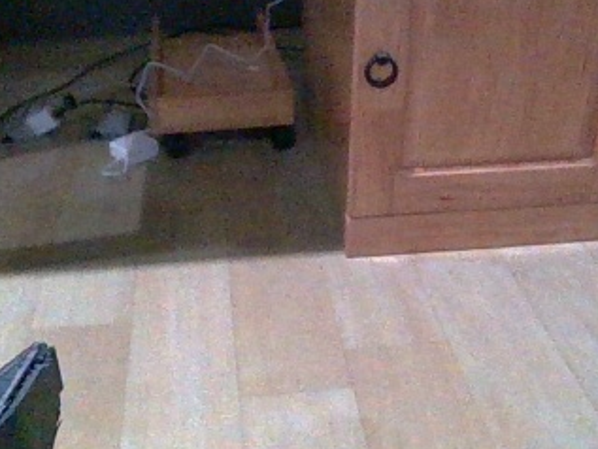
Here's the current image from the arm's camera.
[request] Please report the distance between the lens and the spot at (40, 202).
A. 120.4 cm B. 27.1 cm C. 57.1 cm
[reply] A
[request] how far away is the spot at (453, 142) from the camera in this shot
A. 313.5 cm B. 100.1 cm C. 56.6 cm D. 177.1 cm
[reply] B
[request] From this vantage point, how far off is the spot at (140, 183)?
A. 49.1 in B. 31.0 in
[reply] A
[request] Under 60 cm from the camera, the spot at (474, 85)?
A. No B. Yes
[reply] A
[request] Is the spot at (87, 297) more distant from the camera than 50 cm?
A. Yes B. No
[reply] A
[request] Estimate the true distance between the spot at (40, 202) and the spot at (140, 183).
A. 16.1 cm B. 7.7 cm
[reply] A
